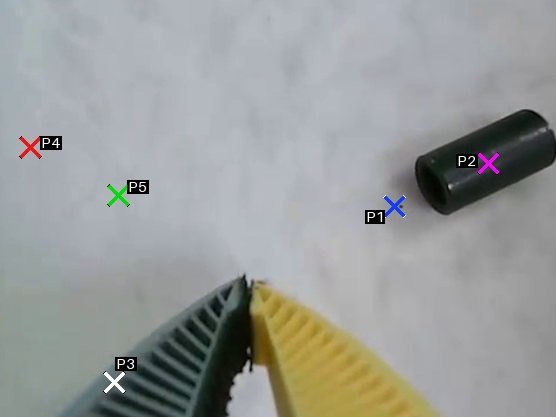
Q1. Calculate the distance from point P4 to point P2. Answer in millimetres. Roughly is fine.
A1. Approximately 131 millimetres

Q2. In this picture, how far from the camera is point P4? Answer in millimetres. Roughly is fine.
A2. Approximately 154 millimetres

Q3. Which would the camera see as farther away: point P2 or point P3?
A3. Point P2

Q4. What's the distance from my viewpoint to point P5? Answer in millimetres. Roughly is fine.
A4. Approximately 152 millimetres

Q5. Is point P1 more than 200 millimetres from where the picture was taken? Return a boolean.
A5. False

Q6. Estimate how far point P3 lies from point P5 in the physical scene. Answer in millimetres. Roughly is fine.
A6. Approximately 70 millimetres

